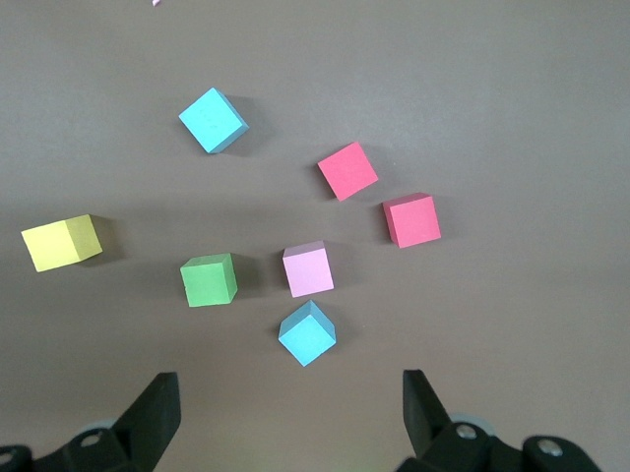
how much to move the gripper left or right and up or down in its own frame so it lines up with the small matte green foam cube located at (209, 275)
Left 0.14 meters and down 0.04 meters

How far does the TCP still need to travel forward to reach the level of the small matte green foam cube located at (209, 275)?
~0.36 meters

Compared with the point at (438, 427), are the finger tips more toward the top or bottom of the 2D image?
Top

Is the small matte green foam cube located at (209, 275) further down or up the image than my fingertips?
Up

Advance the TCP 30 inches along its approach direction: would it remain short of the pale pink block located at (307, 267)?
No

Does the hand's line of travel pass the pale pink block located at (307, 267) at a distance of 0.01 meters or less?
No

